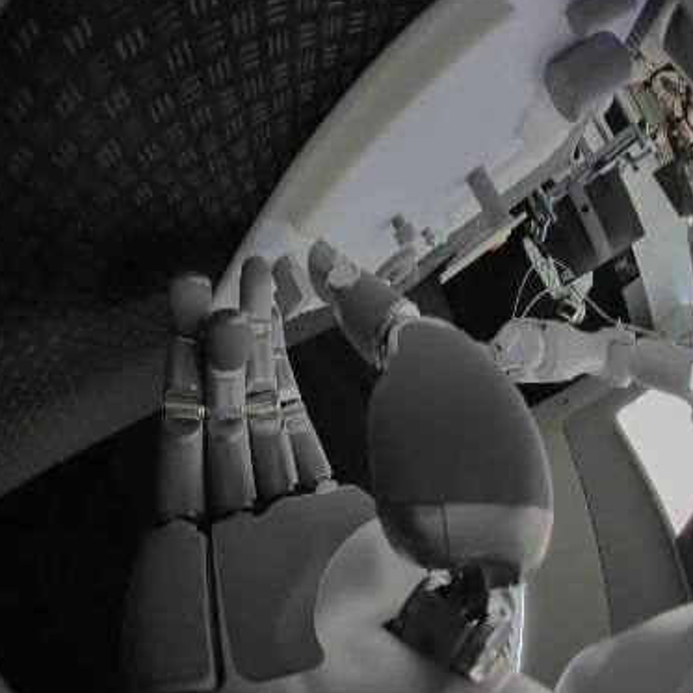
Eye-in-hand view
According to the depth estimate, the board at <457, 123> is 0.090 m from the camera.
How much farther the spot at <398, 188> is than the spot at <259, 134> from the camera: 0.046 m.
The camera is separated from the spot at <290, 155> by 0.086 m.
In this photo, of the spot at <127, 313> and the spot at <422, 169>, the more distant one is the spot at <422, 169>.
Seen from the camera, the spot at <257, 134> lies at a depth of 0.069 m.
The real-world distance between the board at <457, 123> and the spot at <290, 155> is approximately 0.076 m.
